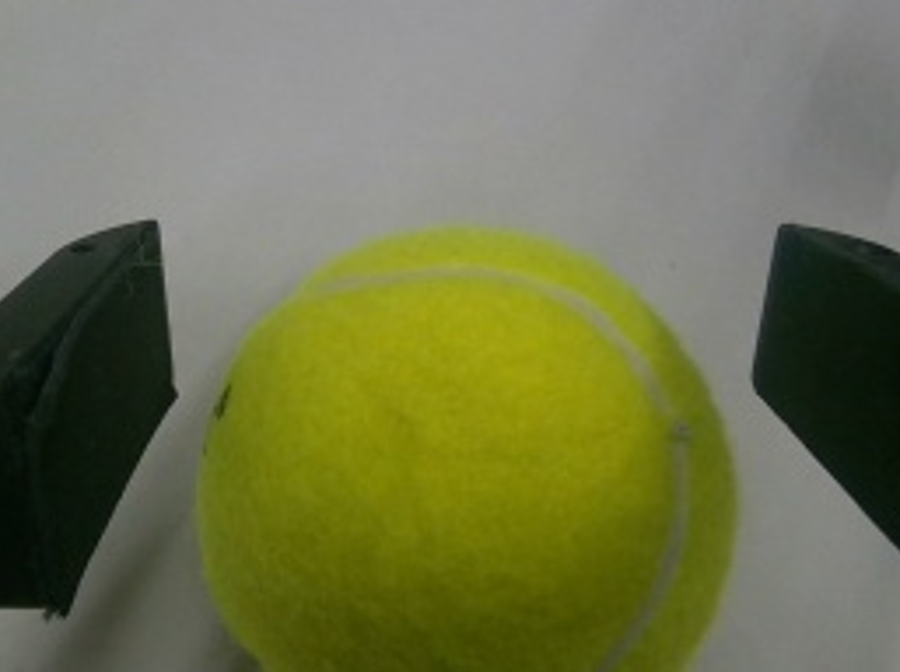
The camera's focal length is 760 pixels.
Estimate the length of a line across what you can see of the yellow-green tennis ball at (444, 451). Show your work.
Real size ≈ 5.7 cm
Endpoints: (204, 451), (726, 451)
Size in the image = 726 - 204 = 522 px
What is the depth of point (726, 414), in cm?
15.0
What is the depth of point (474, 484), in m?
0.067
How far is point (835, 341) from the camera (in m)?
0.090
